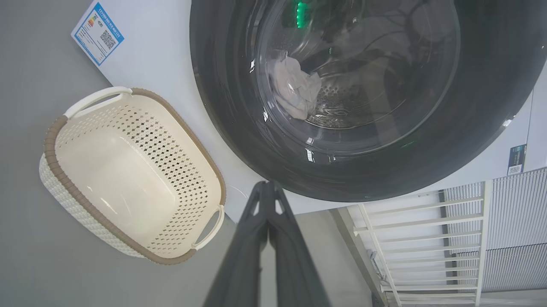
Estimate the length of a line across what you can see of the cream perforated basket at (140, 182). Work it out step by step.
Real span ≈ 28.0 cm
Edge pixels: (72, 106), (199, 248)
Span in pixels = √((199 - 72)² + (248 - 106)²) = 191 px
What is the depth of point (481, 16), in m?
0.217
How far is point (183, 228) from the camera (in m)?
0.414
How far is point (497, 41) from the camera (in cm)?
22.0
